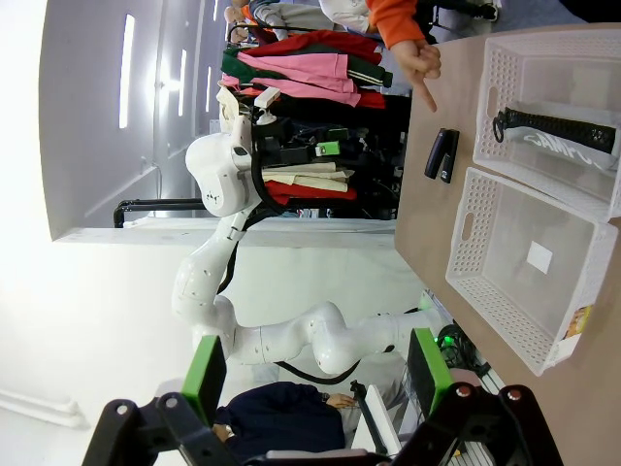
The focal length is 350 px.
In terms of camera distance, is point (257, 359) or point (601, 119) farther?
point (257, 359)

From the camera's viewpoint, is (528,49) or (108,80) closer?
(528,49)

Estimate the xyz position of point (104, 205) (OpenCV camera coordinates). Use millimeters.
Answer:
(-1694, -268, 2529)

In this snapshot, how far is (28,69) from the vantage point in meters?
1.39

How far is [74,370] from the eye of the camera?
79.43 inches

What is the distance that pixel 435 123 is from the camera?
0.79 metres

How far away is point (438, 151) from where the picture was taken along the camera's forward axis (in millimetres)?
708

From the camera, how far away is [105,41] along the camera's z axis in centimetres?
219.1

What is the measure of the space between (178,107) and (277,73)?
341.4cm

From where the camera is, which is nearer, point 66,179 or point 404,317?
point 404,317

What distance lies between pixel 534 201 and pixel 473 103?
267 mm

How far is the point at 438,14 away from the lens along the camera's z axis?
2.02m

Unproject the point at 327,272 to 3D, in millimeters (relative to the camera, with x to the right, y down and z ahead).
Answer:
(89, 198, 2041)

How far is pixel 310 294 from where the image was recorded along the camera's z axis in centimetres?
206.8

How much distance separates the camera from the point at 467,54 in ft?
2.06

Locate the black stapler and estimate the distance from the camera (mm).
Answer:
(441, 153), 710 mm

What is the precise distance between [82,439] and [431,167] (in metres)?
3.10

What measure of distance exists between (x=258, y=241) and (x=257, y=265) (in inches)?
5.36
